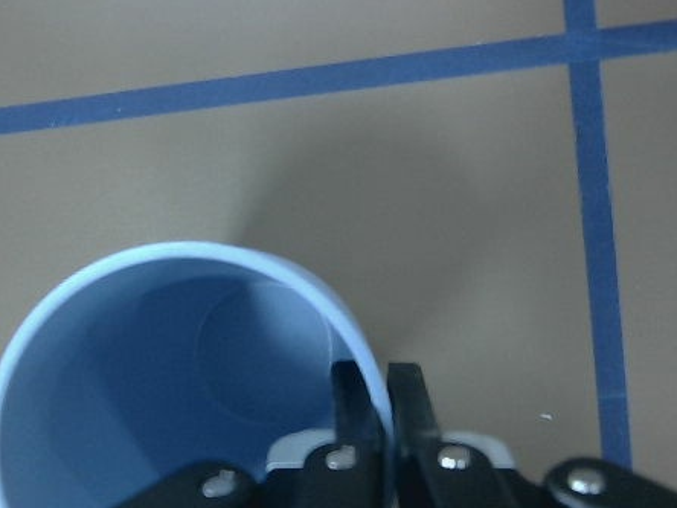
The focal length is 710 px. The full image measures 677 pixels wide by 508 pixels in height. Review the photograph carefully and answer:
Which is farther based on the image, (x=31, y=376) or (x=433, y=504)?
(x=31, y=376)

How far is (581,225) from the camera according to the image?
0.769ft

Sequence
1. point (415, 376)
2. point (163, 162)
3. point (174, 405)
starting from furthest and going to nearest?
point (163, 162)
point (174, 405)
point (415, 376)

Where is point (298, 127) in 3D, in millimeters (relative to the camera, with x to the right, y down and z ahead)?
(-14, -43, 241)

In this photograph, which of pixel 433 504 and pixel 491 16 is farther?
pixel 491 16

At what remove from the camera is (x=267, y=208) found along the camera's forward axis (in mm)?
246

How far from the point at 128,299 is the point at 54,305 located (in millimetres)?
34

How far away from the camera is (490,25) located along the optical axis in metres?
0.230

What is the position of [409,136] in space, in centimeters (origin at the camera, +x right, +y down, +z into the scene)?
(2.4, -3.9, 23.7)

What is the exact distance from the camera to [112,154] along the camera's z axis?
25.0 cm

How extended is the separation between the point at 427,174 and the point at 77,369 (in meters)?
0.125

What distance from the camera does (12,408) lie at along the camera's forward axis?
0.157 m

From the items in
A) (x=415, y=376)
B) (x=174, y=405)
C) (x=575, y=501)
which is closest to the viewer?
(x=575, y=501)

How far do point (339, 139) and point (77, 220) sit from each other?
0.099 metres

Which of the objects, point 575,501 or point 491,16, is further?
point 491,16

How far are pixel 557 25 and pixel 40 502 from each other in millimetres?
200

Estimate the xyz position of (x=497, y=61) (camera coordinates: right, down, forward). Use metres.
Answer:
(0.052, -0.063, 0.232)

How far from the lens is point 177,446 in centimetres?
21.4

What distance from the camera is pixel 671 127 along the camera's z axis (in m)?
0.228

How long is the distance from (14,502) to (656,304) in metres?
0.196

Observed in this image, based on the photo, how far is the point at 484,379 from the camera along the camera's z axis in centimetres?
24.4

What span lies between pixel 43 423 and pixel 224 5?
14.6 centimetres

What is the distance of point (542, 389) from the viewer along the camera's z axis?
0.243 m
